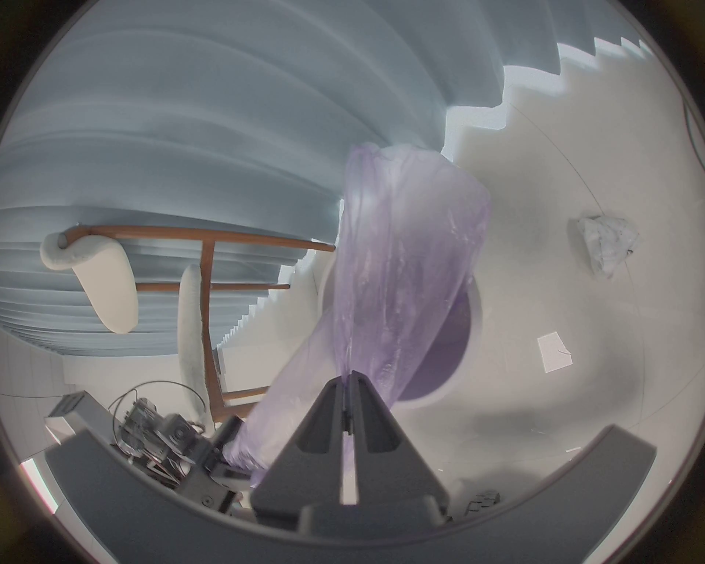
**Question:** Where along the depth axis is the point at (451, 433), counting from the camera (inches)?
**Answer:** Depth: 13.3in.

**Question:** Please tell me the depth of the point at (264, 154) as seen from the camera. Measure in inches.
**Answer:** 11.5in.

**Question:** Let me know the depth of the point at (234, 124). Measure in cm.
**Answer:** About 20.1cm from the camera.

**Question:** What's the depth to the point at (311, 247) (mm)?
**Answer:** I'd estimate 557mm.

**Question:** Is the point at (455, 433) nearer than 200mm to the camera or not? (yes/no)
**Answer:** no

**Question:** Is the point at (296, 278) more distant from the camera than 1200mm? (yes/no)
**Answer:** no

